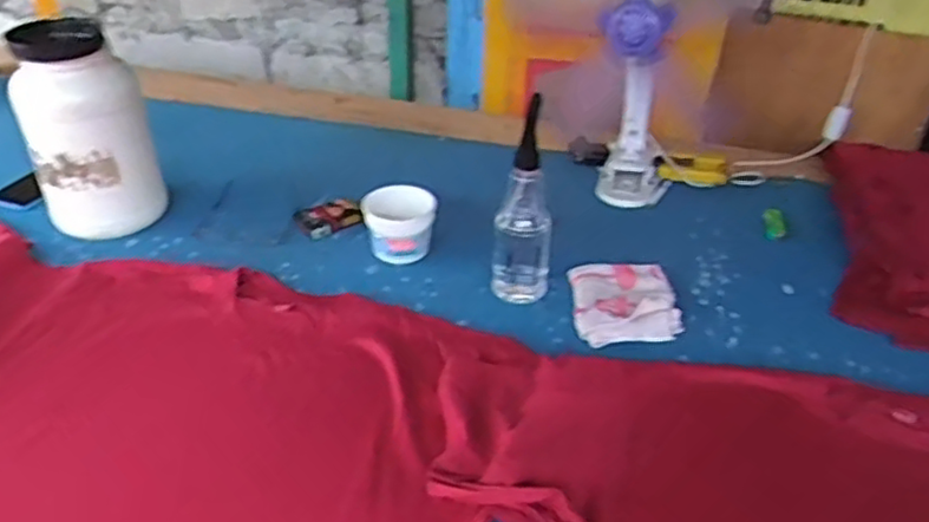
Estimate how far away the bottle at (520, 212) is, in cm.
93.1
